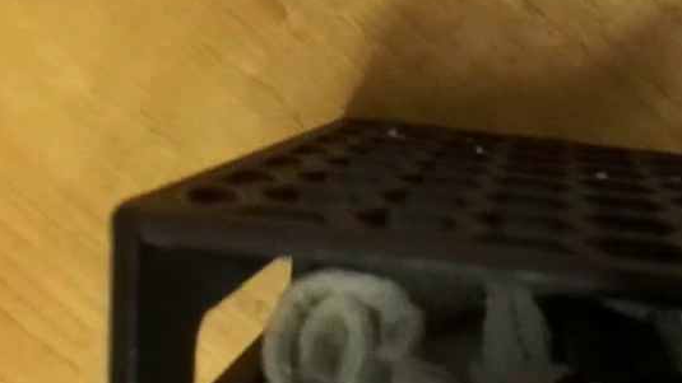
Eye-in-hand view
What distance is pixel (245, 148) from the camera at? 25.4 centimetres.
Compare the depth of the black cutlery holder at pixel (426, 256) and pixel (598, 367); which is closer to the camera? The black cutlery holder at pixel (426, 256).
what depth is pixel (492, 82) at 23.6 centimetres.
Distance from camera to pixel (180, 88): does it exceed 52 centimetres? No.
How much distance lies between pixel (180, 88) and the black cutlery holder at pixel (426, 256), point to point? 15.7 centimetres.
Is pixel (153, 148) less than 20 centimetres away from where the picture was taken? No.
